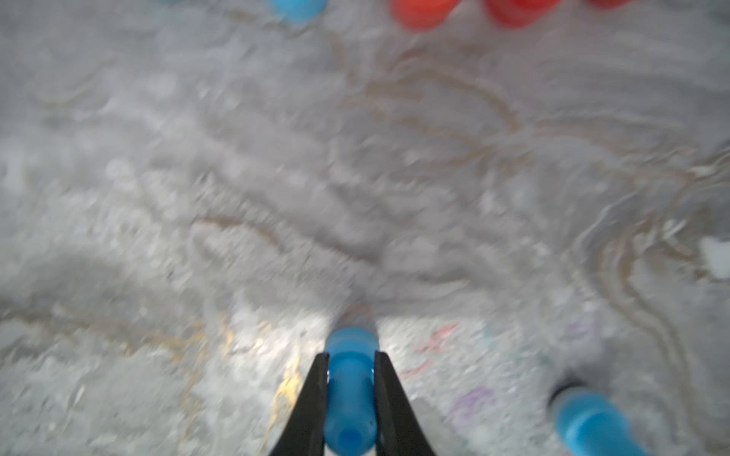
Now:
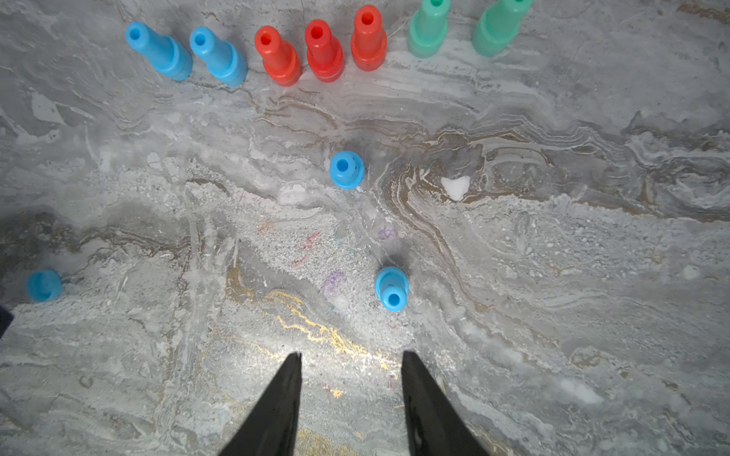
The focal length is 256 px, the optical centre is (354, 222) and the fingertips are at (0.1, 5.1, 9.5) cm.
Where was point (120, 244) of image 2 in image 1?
[63, 331]
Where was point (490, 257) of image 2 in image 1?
out of view
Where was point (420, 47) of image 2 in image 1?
out of view
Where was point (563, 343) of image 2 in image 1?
out of view
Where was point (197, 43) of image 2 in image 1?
out of view
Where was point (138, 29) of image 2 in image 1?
out of view
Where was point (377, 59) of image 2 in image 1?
out of view
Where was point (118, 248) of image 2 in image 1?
[60, 338]
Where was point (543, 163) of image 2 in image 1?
out of view
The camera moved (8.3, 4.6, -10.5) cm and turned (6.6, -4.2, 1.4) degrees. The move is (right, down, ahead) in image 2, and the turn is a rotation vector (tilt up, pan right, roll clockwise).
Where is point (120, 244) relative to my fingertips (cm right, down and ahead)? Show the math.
Match in image 1: (63, 331)
Lens distortion: small
With the camera's turn undone = (63, 331) rotated by (-6.6, 4.2, -1.4) degrees = (91, 364)
Disparity in y = 364 − 244 = 120 px
Pixels from centre = 364 − 222 = 142 px
Depth = (focal length × move down − pixels from centre × move ahead) ÷ disparity = (256 × 4.6 − 142 × (-10.5)) ÷ 120 = (1177.6 − (-1491)) ÷ 120 = 2668.6 ÷ 120 = 22.2 cm
Right of the camera = (x − centre x) × depth ÷ focal length = (120 − 354) × 22.2 ÷ 256 = -20.3 cm
Down from the camera = (y − centre y) × depth ÷ focal length = (244 − 222) × 22.2 ÷ 256 = 1.9 cm
Offset = (right, down, depth) − fingertips = (-20.3, 1.9, 22.2) − (0.1, 5.1, 9.5) = (-20.4, -3.2, 12.7) cm
Would the fingertips close on that exact spot? no
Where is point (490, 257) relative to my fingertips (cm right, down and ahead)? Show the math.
Match in image 1: out of view, so can't triangulate
Estimated depth ≈ 19.9 cm
Right of the camera ≈ 10.6 cm
Down from the camera ≈ 2.5 cm
Offset = (right, down, depth) − fingertips = (10.6, 2.5, 19.9) − (0.1, 5.1, 9.5) = (10.5, -2.6, 10.4) cm
Would the fingertips close on that exact spot? no
